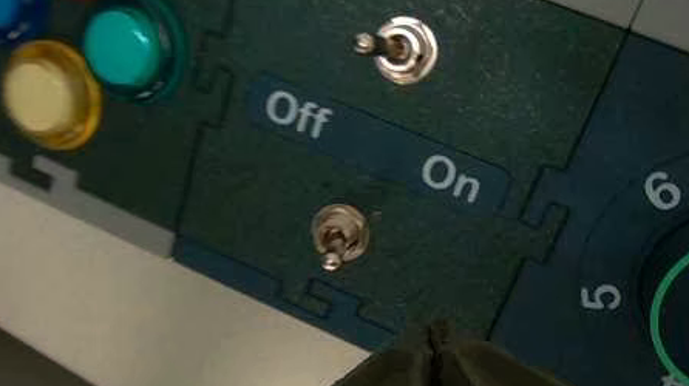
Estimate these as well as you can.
[request] Give the pixel coordinates of the bottom switch. It may not be in the frame, in which case answer 'can't see it'.
[reply] (336, 235)
